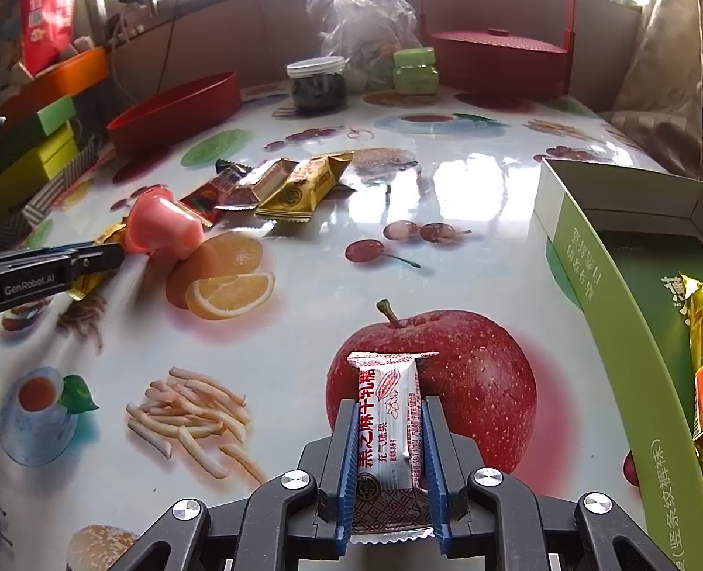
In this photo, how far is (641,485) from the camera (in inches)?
3.22

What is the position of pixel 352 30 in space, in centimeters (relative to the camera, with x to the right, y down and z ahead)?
(-0.7, -35.0, 40.3)

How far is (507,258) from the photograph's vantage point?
17.6 centimetres

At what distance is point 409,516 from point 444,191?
0.642ft

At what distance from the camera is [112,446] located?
5.04 inches

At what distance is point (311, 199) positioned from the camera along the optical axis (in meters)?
0.215

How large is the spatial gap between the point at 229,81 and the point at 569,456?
1.775ft

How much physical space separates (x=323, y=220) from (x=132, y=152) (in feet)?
1.217

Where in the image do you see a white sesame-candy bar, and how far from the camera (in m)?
(390, 433), 0.103 m

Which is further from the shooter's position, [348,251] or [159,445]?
[348,251]

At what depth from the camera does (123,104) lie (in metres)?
0.588

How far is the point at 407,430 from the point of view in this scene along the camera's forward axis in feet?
0.338

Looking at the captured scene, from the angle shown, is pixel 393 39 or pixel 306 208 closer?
pixel 306 208

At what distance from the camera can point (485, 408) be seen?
0.121 m

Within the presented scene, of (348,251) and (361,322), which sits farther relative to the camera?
(348,251)

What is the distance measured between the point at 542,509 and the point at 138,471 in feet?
0.492

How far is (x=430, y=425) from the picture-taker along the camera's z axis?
0.099 m

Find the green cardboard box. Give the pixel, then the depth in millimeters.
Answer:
(621, 363), 108 millimeters

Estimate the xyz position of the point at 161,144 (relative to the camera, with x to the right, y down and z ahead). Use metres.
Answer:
(-0.253, -0.190, 0.402)
